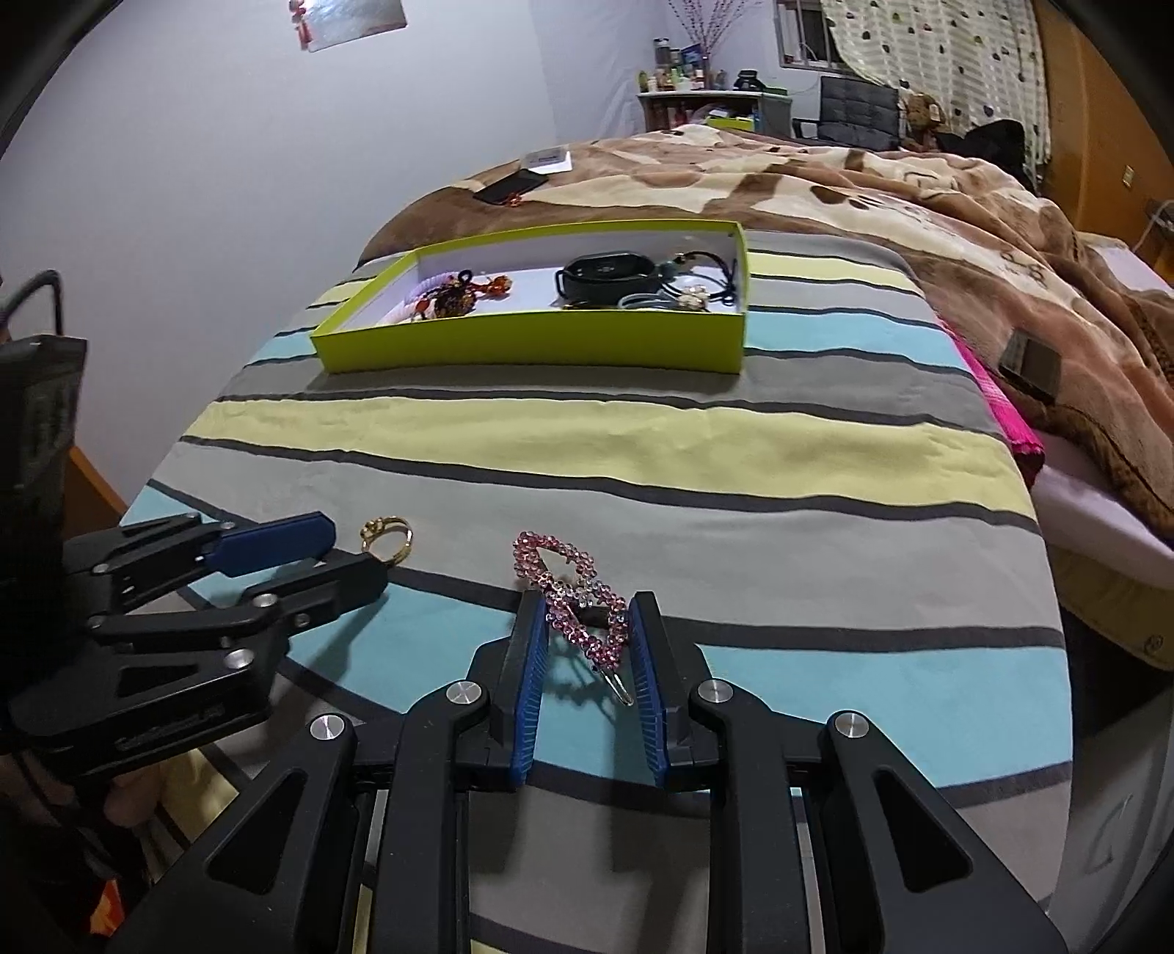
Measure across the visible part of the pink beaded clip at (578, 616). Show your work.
Real size: about 2.0 cm
Edge pixels: (559, 631), (613, 590)
Size in the image = sqrt((613 - 559)^2 + (631 - 590)^2) = 68 px
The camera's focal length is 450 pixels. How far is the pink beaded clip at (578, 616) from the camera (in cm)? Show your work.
Depth = focal length * real size / size in the image = 450 * 2.0 / 68 = 13.2 cm
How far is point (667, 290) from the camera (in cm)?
26.0
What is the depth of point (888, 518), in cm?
13.8
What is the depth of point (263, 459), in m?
0.230
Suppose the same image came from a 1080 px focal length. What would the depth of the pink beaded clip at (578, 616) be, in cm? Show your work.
Depth = focal length * real size / size in the image = 1080 * 2.0 / 68 = 31.8 cm
